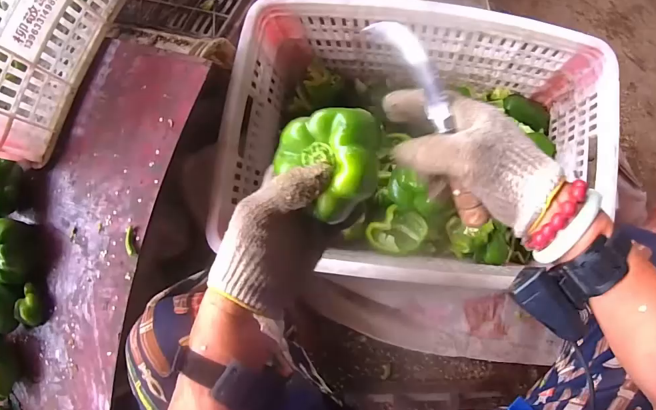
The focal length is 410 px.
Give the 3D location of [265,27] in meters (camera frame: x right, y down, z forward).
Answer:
(-0.099, -0.253, 0.549)

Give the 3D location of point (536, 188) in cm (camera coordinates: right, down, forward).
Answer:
(14.1, -1.4, 25.5)

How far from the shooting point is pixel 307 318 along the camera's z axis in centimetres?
76.6

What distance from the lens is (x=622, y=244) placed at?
24.1 centimetres

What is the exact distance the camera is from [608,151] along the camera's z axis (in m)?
0.441

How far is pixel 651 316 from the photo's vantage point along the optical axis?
219 mm

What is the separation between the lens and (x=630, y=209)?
673 mm

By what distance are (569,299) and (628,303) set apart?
4.7 centimetres

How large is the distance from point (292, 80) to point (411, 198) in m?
0.290

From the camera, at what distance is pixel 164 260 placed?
0.760 meters

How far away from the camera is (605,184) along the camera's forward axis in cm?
44.1

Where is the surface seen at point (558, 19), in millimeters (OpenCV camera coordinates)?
(482, -433, 742)

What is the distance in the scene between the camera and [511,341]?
2.299 feet

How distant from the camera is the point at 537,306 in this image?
27.2cm
